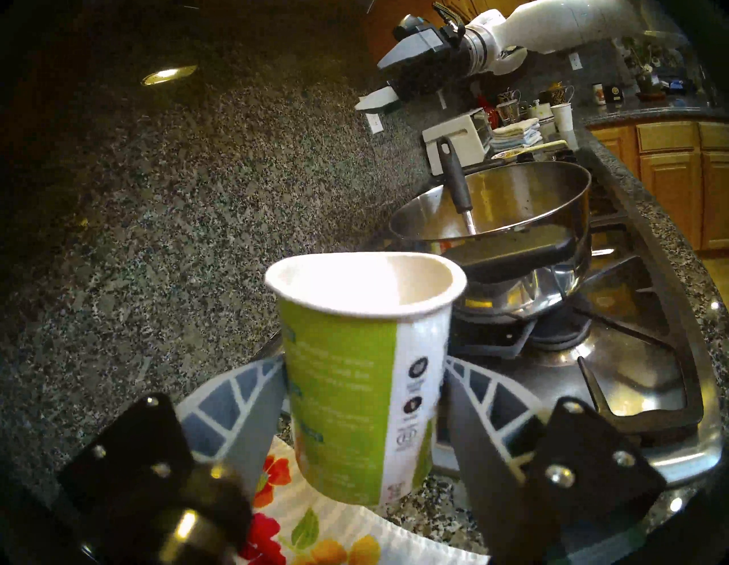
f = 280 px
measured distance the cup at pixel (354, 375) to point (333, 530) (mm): 187
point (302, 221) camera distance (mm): 567
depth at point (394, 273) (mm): 134
